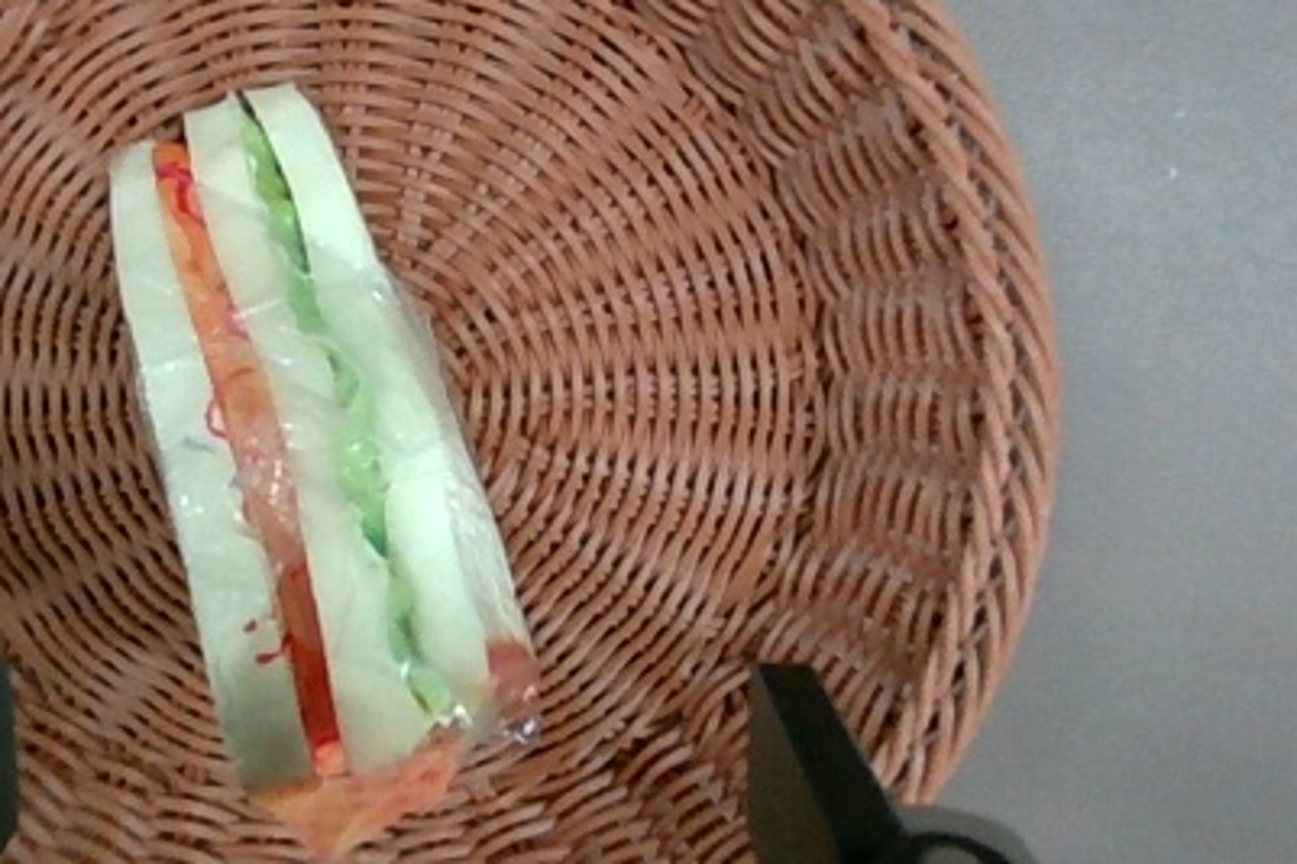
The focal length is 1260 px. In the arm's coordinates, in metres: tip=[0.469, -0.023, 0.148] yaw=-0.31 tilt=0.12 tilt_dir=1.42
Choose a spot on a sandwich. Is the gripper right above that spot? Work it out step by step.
Sandwich: at (305, 461)
Where the gripper would land: (413, 596)
Offset right in the image ≈ -0.019 m
Offset up in the image ≈ 0.020 m
Image right, in the arm's axes = (cos(yaw), sin(yaw)) = (cos(-0.31), sin(-0.31)) = (0.952, -0.305)
Image up, in the arm's axes = (-sin(yaw), cos(yaw)) = (0.305, 0.952)
Move = offset right × image right + offset up × image up = -0.019 × (0.952, -0.305) + 0.020 × (0.305, 0.952) = (-0.012, 0.025) m
New position = tip + move = (0.469, -0.023) + (-0.012, 0.025) = (0.457, 0.002) m
Distance to move = √((-0.012)² + 0.025²) = 0.028 m
Lined up (within 0.02 m)? 0.028 ≥ 0.02, so no
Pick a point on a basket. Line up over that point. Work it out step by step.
Basket: at (800, 140)
Where the gripper would land: (413, 596)
Offset right in the image ≈ 0.083 m
Offset up in the image ≈ 0.079 m
Image right, in the arm's axes = (cos(yaw), sin(yaw)) = (cos(-0.31), sin(-0.31)) = (0.952, -0.305)
Image up, in the arm's axes = (-sin(yaw), cos(yaw)) = (0.305, 0.952)
Move = offset right × image right + offset up × image up = 0.083 × (0.952, -0.305) + 0.079 × (0.305, 0.952) = (0.103, 0.050) m
New position = tip + move = (0.469, -0.023) + (0.103, 0.050) = (0.572, 0.027) m
Distance to move = √(0.103² + 0.050²) = 0.114 m
Lined up to begin with (within 0.02 m)? 0.114 ≥ 0.02, so no
